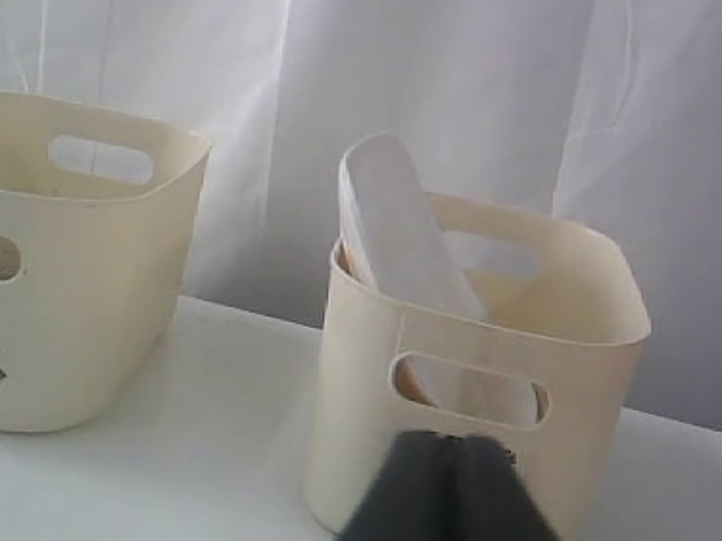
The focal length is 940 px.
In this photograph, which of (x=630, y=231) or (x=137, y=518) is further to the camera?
(x=630, y=231)

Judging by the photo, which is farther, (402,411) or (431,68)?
(431,68)

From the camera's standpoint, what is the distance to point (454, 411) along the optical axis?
47.4 centimetres

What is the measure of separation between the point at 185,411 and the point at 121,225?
0.15m

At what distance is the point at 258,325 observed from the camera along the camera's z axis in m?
0.81

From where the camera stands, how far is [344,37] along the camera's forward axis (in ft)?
2.55

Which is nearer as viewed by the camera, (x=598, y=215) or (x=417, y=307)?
(x=417, y=307)

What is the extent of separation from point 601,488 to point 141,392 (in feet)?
1.03

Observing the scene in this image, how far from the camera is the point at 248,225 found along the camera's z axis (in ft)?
2.83

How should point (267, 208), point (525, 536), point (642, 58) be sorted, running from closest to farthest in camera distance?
1. point (525, 536)
2. point (642, 58)
3. point (267, 208)

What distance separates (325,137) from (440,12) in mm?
146

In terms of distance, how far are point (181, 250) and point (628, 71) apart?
369 mm

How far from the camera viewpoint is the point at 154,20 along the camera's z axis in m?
0.84

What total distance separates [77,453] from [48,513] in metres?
0.06

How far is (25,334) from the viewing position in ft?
1.81

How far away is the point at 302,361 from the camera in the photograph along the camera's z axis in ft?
2.46

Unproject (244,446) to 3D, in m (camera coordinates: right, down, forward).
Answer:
(-0.072, 0.110, 0.609)

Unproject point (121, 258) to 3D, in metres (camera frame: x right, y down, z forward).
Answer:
(-0.136, -0.007, 0.559)

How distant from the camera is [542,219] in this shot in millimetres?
687

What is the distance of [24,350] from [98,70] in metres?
0.39

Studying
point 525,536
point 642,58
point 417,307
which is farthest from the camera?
point 642,58

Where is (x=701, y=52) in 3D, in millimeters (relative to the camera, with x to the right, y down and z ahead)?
(263, -168, 710)

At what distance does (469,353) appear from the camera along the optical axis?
459 millimetres
